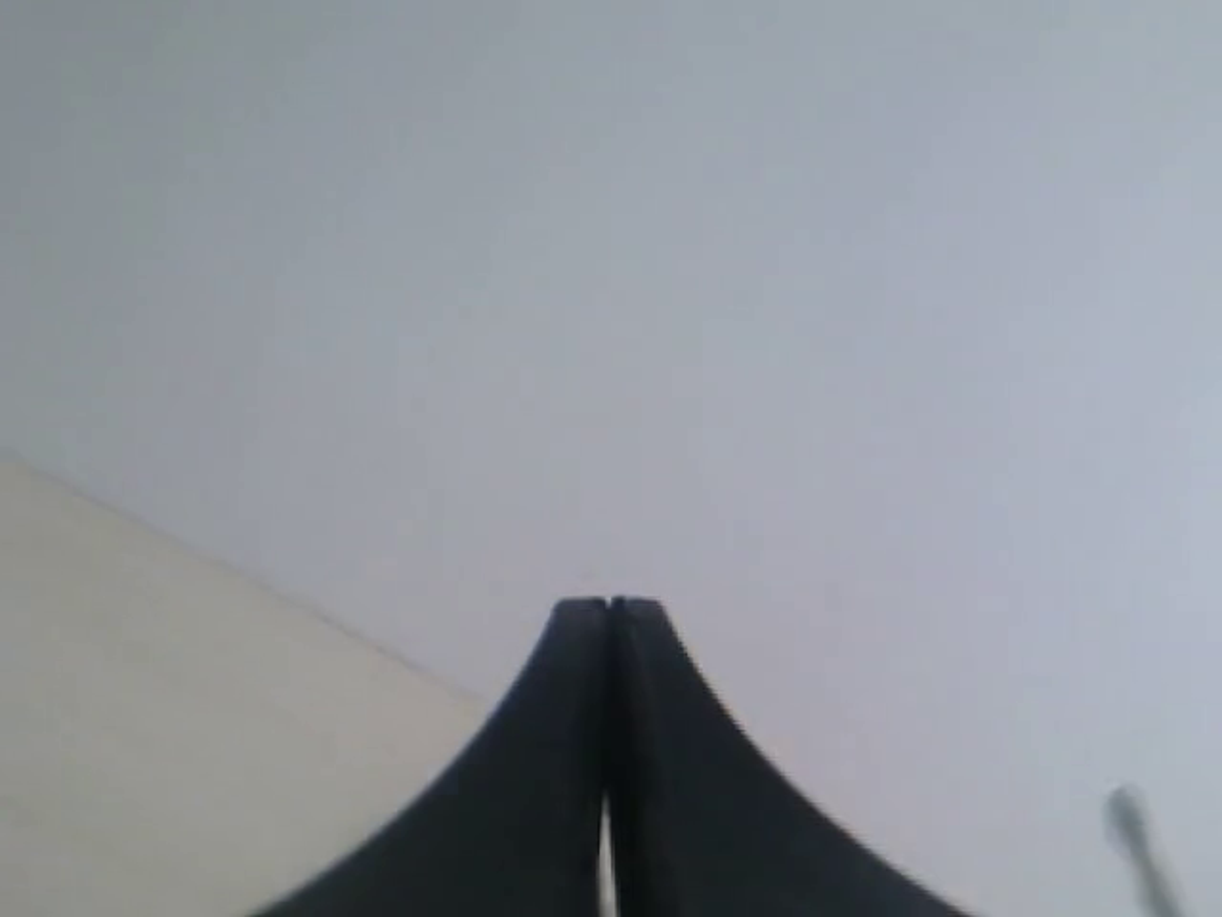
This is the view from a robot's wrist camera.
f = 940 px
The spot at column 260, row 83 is 30.7 centimetres above the table.
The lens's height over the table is 31.6 centimetres.
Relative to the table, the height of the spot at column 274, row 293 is 19.2 centimetres.
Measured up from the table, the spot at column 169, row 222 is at 19.9 centimetres.
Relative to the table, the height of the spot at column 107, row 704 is 0.0 centimetres.
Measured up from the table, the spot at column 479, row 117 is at 36.4 centimetres.
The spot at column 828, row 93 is 50.0 centimetres above the table.
